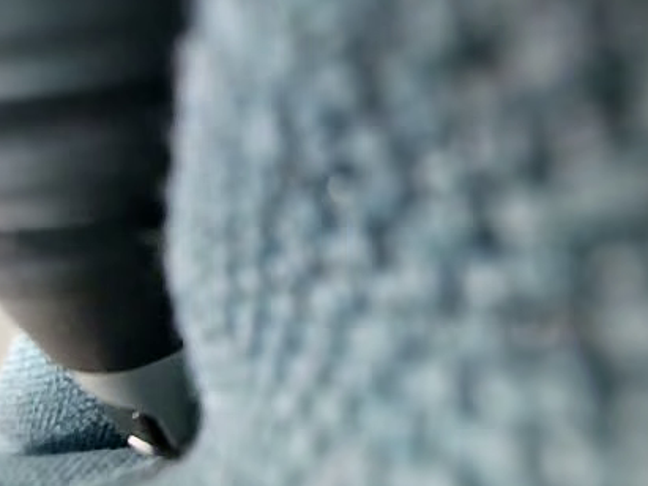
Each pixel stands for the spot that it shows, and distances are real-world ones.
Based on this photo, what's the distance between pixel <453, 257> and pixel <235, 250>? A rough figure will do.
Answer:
1 inch
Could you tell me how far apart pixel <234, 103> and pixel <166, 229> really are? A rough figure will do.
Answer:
1 inch
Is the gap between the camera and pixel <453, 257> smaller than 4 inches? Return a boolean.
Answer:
True
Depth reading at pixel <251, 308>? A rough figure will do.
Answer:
2 inches
